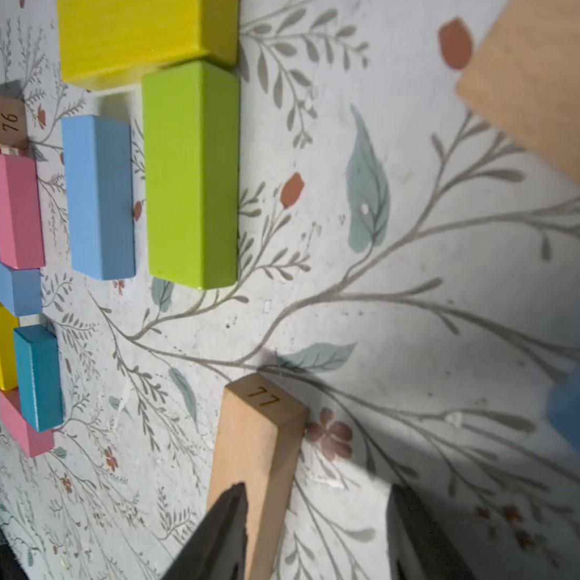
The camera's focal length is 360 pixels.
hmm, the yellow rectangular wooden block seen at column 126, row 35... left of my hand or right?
left
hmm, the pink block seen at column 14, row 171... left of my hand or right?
left
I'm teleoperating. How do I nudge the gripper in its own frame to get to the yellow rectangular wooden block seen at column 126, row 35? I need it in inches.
left: 3 inches, up: 4 inches and forward: 3 inches
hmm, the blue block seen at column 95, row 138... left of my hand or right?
left
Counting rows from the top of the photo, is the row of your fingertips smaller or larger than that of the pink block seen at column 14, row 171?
larger
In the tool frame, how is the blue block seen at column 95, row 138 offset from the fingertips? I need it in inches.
left: 3 inches, up: 3 inches and forward: 3 inches
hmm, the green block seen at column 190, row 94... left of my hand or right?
left
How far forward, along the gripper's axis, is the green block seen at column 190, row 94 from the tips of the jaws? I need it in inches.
approximately 2 inches
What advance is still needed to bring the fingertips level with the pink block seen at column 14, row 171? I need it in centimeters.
approximately 15 centimeters
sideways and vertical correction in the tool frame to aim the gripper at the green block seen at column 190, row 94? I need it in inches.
left: 1 inch and up: 4 inches
